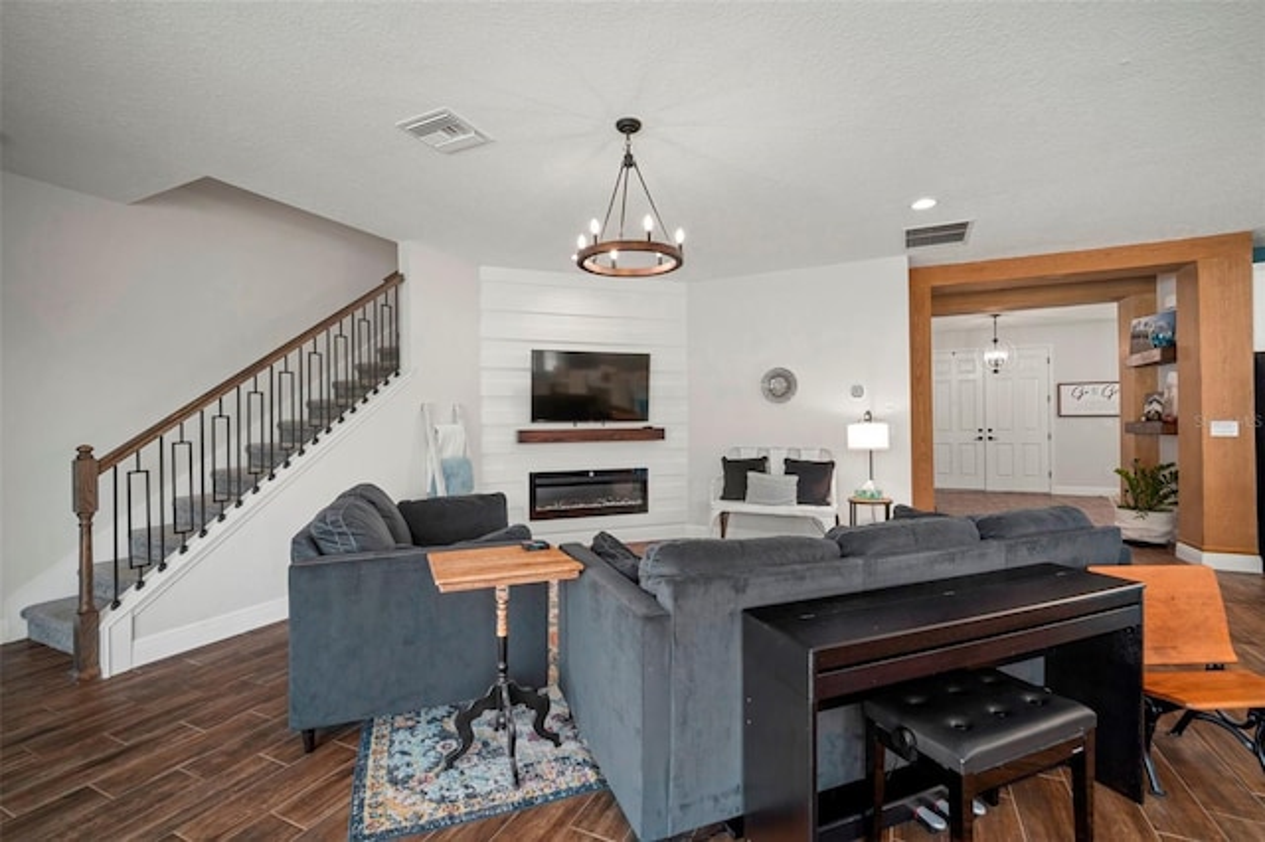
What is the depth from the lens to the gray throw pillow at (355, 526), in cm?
256.8
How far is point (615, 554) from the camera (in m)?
2.338
